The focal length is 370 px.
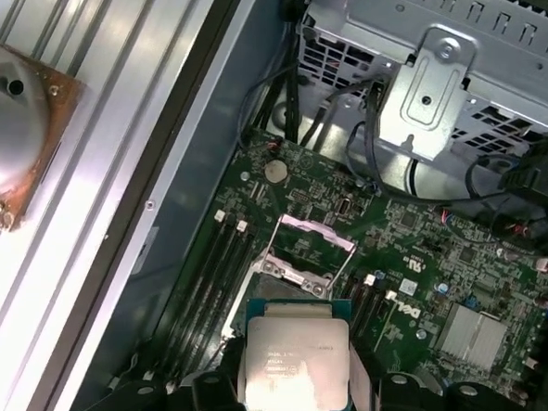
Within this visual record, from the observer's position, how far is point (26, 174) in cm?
34.1

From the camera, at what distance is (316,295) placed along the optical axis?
0.311 metres

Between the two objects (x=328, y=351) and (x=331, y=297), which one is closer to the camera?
(x=328, y=351)

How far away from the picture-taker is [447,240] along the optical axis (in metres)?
0.316

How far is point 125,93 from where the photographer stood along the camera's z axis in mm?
355

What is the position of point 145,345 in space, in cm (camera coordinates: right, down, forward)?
(-11.1, 12.1, 31.7)

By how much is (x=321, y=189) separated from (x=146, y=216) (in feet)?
0.593

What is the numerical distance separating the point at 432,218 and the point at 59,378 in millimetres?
288

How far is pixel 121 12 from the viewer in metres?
0.358

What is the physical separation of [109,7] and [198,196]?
0.747 feet

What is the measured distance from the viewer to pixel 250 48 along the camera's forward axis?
0.821ft

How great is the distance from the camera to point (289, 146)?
32.5 cm

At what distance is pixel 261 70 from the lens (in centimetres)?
30.2

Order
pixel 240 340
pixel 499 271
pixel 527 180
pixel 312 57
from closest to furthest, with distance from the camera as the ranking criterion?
1. pixel 240 340
2. pixel 527 180
3. pixel 312 57
4. pixel 499 271

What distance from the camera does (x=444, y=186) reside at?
0.333 m

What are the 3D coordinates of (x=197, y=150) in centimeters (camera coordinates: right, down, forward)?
(-4.8, -3.5, 23.5)

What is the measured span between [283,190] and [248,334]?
0.605ft

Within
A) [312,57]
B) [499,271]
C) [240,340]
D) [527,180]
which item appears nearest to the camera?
[240,340]

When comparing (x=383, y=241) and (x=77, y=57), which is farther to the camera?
(x=77, y=57)

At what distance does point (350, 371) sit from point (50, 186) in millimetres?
330

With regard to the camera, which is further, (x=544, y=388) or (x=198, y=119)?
(x=544, y=388)

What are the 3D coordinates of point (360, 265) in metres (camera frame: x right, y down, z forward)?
(0.075, 0.052, 0.318)

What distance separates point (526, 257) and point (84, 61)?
44.6 cm
